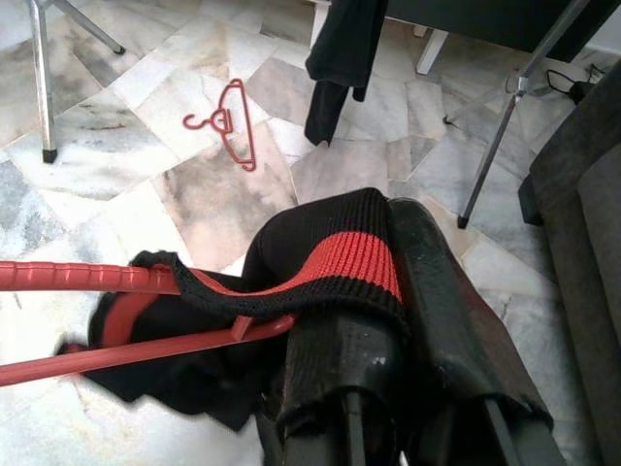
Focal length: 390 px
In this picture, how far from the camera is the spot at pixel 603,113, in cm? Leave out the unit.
84.4
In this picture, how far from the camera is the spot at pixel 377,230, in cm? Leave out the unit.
7.1
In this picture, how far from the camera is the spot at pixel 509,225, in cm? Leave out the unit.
105.6
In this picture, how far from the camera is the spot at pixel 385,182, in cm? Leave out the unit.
106.1
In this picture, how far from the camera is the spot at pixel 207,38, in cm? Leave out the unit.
122.4
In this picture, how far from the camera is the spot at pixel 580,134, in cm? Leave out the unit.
89.1
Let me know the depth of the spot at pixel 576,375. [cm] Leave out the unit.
87.8
